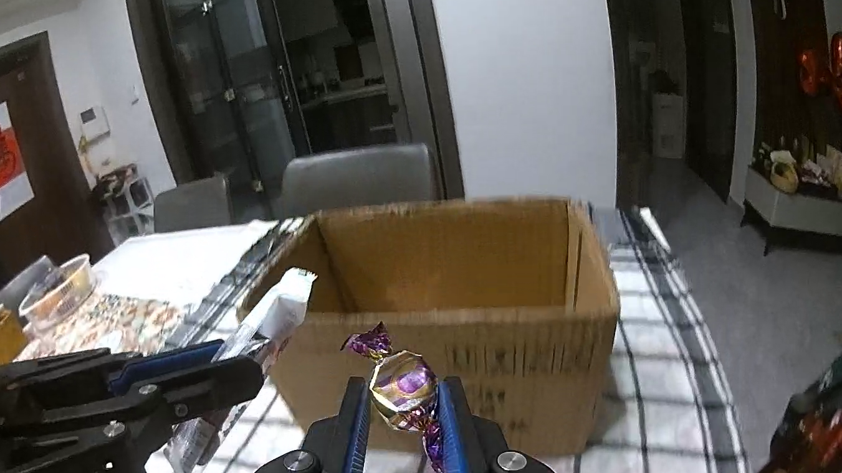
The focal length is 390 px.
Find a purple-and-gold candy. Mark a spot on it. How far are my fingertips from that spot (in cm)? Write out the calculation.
Where the fingertips would meet: pixel (406, 390), depth ≈ 12.9 cm
Purple-and-gold candy: pixel (402, 379), depth ≈ 12.1 cm
Ahead = object depth − fingertip depth = 12.1 − 12.9 = -0.8 cm
Right of the fingertips ≈ -0.1 cm
Down from the fingertips ≈ -0.6 cm
Distance = √(ahead² + right² + down²) = √((-0.8)² + (-0.1)² + (-0.6)²) = 1.0 cm
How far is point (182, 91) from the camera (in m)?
1.632
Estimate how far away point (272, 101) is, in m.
1.561
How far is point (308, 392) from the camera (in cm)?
26.3
